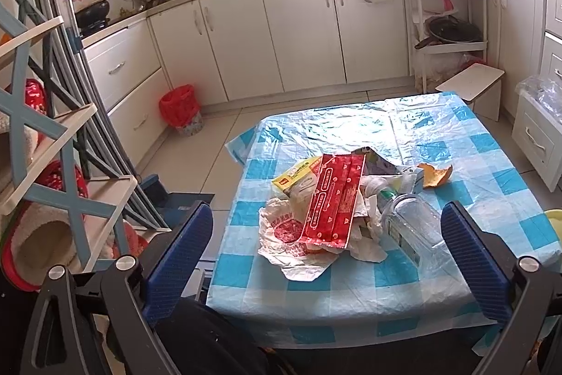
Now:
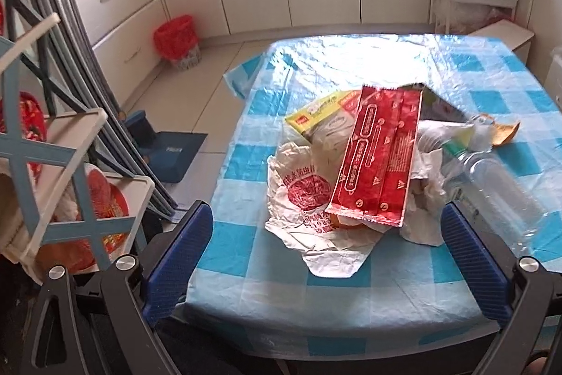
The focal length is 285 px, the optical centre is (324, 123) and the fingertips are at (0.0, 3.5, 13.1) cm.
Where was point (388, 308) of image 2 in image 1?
[341, 303]
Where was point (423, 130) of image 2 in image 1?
[367, 182]
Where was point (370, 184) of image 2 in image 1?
[326, 222]
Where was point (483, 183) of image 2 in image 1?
[406, 217]
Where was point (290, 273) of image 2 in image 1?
[276, 284]
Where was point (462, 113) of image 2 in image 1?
[395, 167]
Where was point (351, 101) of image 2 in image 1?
[317, 166]
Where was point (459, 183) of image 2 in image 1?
[389, 217]
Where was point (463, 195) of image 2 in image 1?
[392, 226]
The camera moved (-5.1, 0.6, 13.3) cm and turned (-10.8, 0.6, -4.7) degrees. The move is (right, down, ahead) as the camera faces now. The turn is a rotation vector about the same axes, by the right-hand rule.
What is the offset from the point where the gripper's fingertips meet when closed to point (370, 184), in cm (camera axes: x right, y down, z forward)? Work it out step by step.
Match in image 1: (326, 222)
Lens distortion: small
With the camera's turn undone = (326, 222) rotated by (10.8, -0.6, 4.7) degrees = (317, 165)
Shift in x = 317 - 370 = -53 px
Pixels from centre = 317 - 324 = -7 px
Depth = (focal length * move right - pixels from centre * move ahead) / shift = (285 * (-5.1) - (-7) * 13.3) / (-53) = (-1453.5 - (-93.1)) / (-53) = -1360.4 / (-53) = 25.7 cm
Right of the camera: about 4.2 cm
Down from the camera: about 5.7 cm
From the fingertips = (right, down, depth) - fingertips = (4.2, 5.7, 25.7) - (0.0, 3.5, 13.1) = (4.2, 2.2, 12.6) cm
Between the fingers? no
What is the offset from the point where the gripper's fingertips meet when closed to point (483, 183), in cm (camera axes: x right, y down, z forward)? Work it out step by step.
Match in image 1: (406, 217)
Lens distortion: too large to triangulate
Depth by eye: about 22.1 cm
Right of the camera: about 14.1 cm
Down from the camera: about 5.4 cm
From the fingertips = (right, down, depth) - fingertips = (14.1, 5.4, 22.1) - (0.0, 3.5, 13.1) = (14.1, 1.9, 9.0) cm
Between the fingers? no
